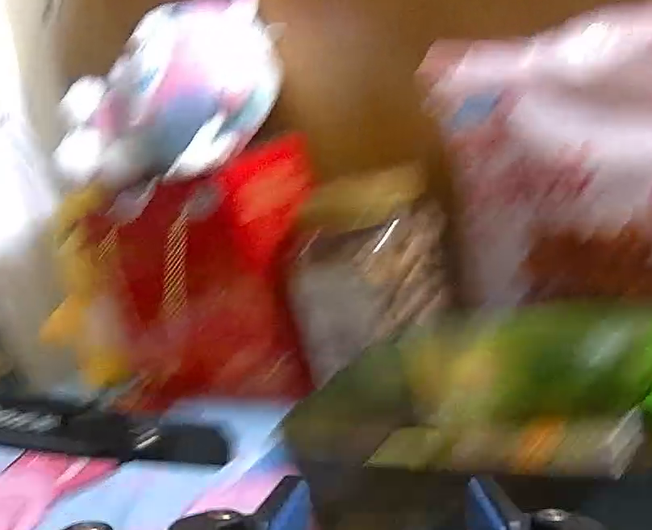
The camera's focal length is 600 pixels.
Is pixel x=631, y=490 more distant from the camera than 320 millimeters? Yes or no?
no
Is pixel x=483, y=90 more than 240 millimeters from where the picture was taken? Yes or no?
yes
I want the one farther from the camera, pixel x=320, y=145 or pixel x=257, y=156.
Pixel x=320, y=145, by depth.
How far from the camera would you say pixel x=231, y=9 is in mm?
517 millimeters from the camera.
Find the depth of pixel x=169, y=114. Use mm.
Its depth is about 455 millimeters.
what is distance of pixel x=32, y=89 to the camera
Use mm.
797 millimeters, roughly.
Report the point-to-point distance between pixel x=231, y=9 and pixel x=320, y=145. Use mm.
About 157 millimeters apart.
